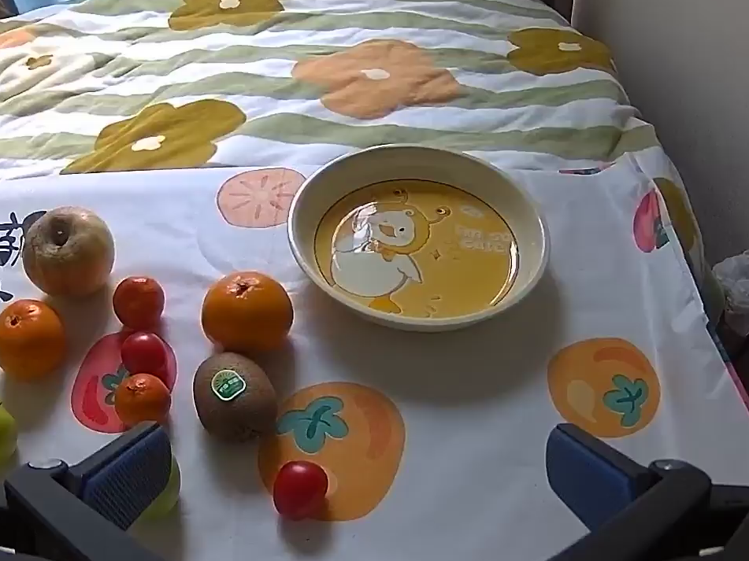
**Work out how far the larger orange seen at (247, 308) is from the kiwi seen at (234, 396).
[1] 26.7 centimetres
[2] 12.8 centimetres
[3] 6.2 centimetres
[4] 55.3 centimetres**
3

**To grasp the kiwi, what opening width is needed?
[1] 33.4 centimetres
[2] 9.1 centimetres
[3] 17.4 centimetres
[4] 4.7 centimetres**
4

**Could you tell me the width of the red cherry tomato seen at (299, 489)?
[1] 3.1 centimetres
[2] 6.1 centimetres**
1

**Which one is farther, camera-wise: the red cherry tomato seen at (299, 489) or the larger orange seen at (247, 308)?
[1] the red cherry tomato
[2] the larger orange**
2

